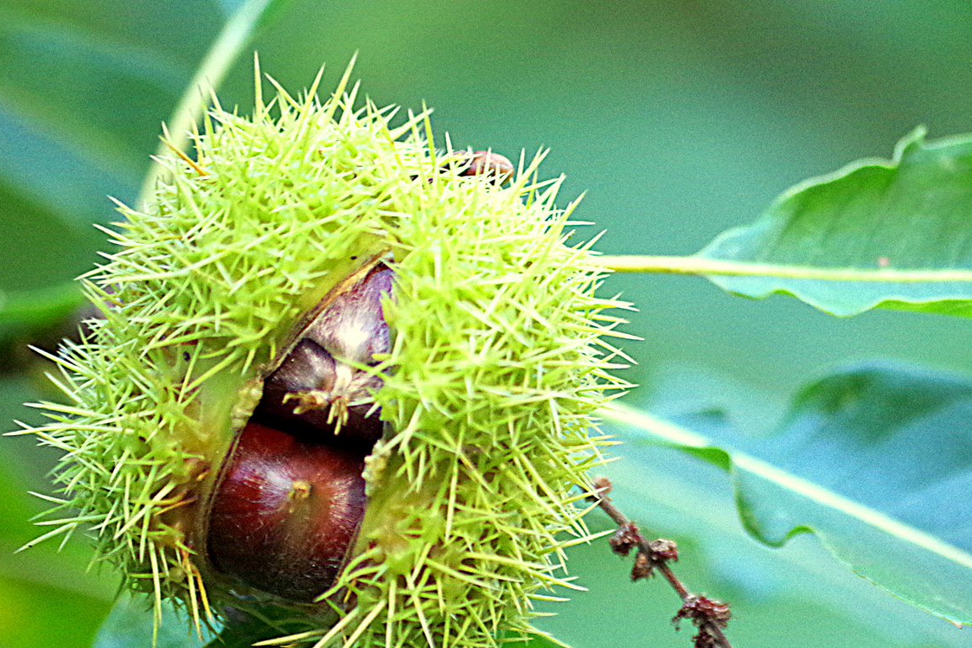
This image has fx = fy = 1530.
The width of the spiny green husk at 440,381 is 6.2 centimeters.
From where the picture was taken, the spiny green husk at 440,381 is about 15.6 centimeters away.
The shiny brown nut at 285,513 lies at roughly 16.1 centimeters from the camera.
From the lens, the brown chestnut at 333,367 is about 16.3 centimeters away.
